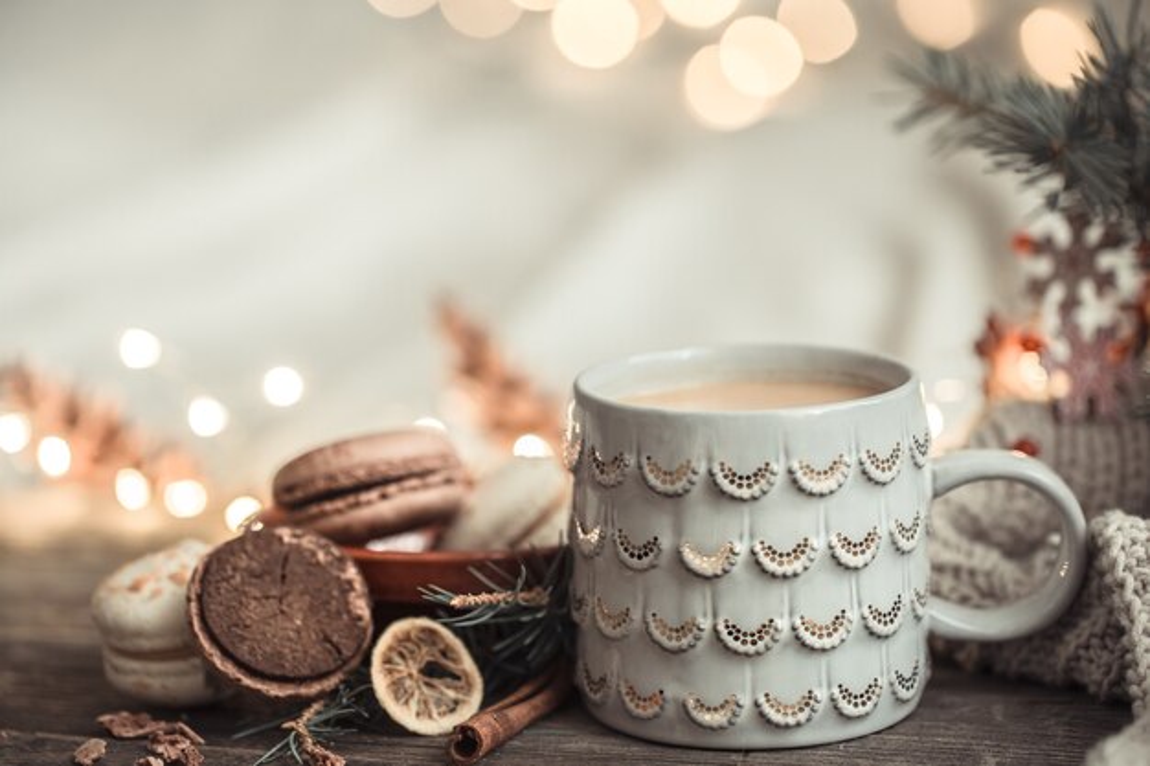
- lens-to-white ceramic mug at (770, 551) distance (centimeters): 56.7
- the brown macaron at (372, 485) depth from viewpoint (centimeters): 63.4
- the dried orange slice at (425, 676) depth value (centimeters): 61.2
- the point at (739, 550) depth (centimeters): 56.7
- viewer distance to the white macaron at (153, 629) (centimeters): 61.6
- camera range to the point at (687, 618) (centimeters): 57.3
